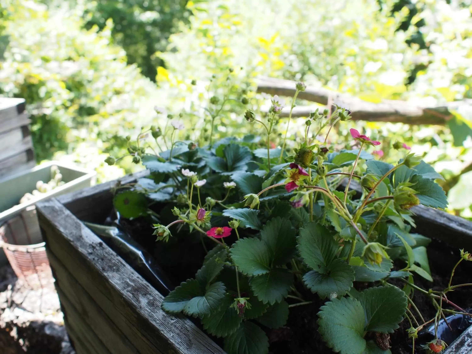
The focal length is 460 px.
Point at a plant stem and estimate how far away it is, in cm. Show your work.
Position in the image: (288, 124)
Opposite edges: (279, 162), (297, 88)
Apparent span = sqrt((297 - 279)^2 + (162 - 88)^2) = 76 px
True span ≈ 14.6 cm
Depth = focal length * true span / apparent span = 460 * 14.6 / 76 = 88.4 cm
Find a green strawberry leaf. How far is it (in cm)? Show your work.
Position in the image: (194, 299)
Opposite edges: (162, 303), (225, 293)
Apparent span = sqrt((225 - 162)^2 + (303 - 293)^2) = 64 px
True span ≈ 10.8 cm
Depth = focal length * true span / apparent span = 460 * 10.8 / 64 = 77.6 cm
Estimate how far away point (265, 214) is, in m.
0.873
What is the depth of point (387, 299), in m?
0.745
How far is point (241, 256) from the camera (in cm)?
74.5
